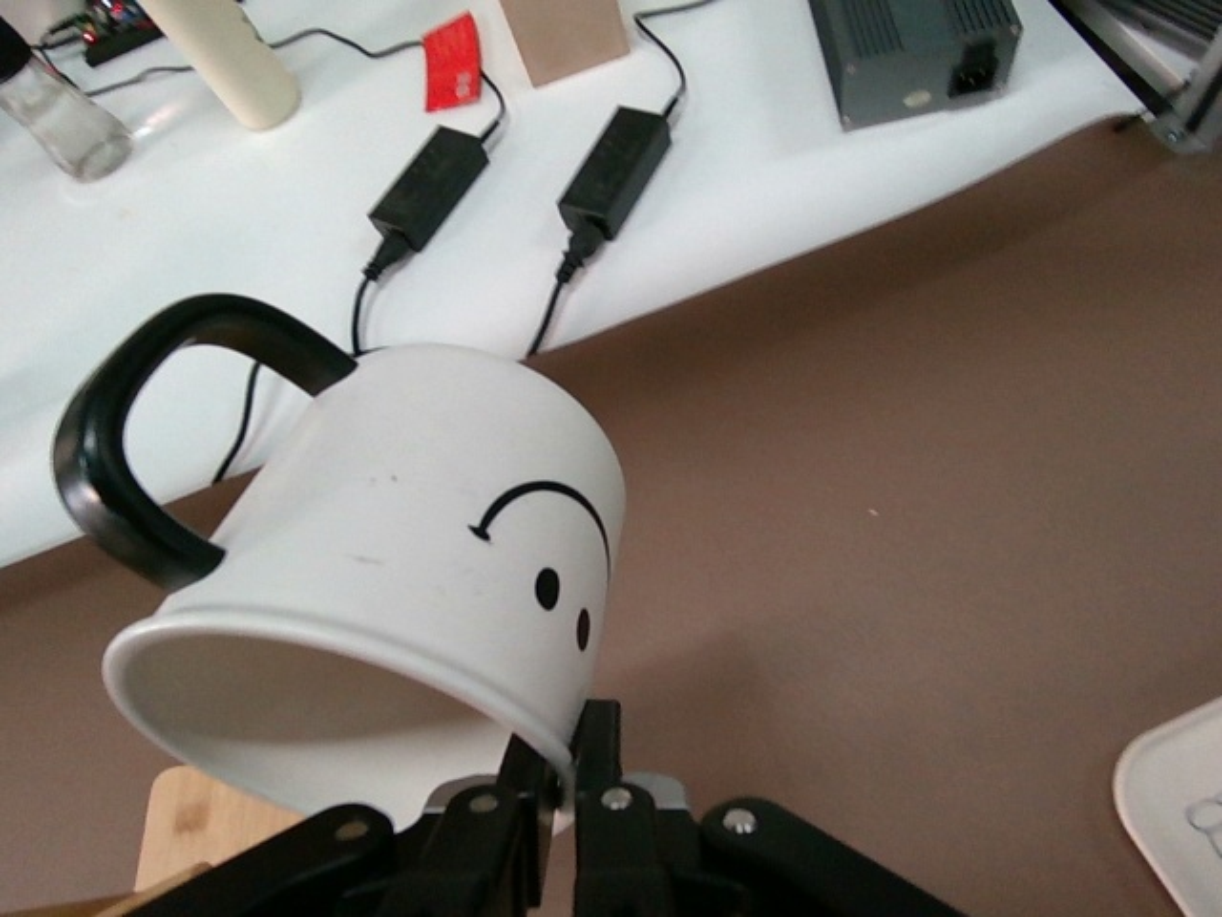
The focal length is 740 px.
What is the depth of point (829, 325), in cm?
49.8
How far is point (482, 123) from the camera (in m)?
0.661
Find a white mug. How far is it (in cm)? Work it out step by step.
Pixel: (388, 612)
Opposite edges: (68, 507), (602, 630)
Span in the image = sqrt((602 - 68)^2 + (630 - 507)^2) = 548 px
Physical span ≈ 9.7 cm
Depth = focal length * physical span / span in the image = 740 * 9.7 / 548 = 13.1 cm
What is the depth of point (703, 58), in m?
0.635
